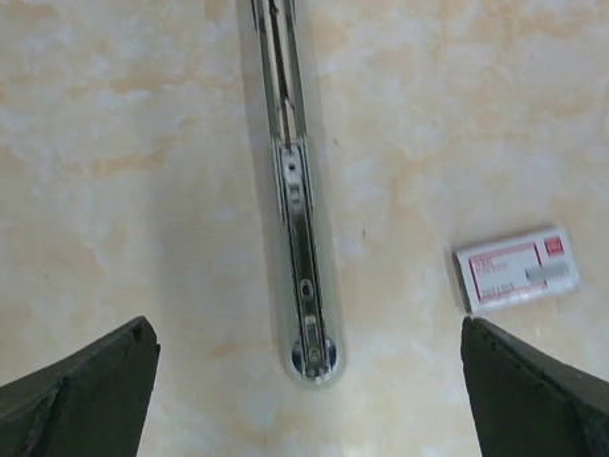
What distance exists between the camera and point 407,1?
1.122ft

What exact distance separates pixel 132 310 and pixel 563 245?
267 millimetres

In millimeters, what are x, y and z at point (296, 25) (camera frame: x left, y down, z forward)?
(5, -130, 342)

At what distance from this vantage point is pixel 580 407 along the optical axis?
3.21 inches

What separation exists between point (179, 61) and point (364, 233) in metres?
0.162

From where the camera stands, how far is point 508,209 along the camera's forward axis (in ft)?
1.064

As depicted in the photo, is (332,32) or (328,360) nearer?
(328,360)

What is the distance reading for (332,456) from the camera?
0.308m

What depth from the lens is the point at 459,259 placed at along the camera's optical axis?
30.9 centimetres

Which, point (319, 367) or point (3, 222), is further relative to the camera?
point (3, 222)

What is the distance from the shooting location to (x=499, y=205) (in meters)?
0.325

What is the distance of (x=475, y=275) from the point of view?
1.008ft

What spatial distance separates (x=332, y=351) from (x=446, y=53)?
0.201 metres

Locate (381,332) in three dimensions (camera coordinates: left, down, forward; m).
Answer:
(-0.048, 0.065, 0.317)

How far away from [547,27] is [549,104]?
0.050 meters

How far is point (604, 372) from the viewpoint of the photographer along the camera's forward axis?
12.23 inches

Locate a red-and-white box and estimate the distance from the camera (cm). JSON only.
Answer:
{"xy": [516, 269], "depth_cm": 30.7}

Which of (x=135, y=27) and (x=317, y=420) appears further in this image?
(x=135, y=27)
